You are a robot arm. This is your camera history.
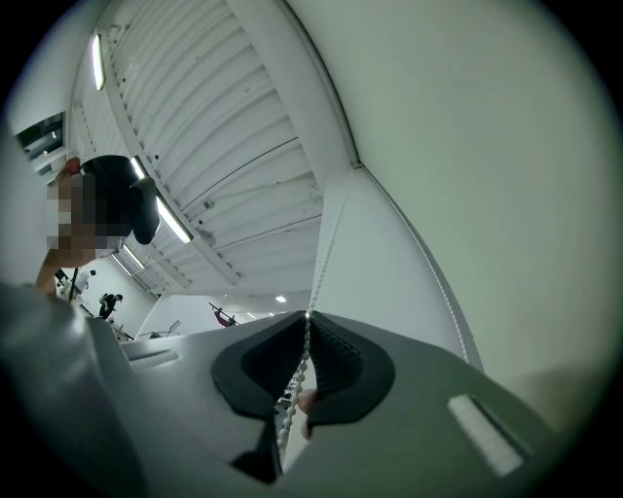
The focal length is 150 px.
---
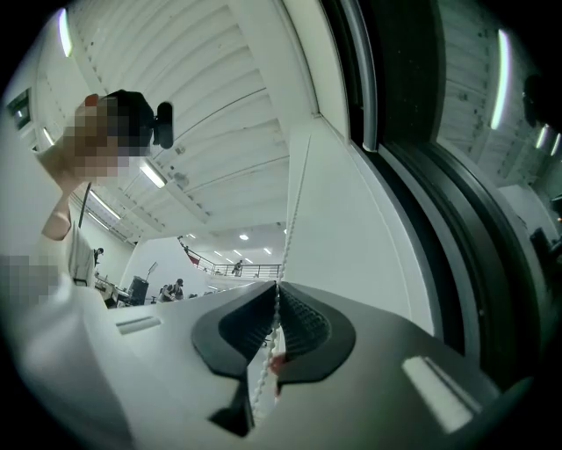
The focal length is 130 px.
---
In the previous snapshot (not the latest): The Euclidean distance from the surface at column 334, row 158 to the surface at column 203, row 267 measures two hundred sixty-two centimetres.
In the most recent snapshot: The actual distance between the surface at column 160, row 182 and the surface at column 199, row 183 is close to fifty-three centimetres.
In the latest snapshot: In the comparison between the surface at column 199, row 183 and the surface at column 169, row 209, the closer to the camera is the surface at column 199, row 183.
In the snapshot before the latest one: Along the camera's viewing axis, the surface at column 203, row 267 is two hundred twenty centimetres out.
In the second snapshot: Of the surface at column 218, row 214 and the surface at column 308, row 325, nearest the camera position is the surface at column 308, row 325.
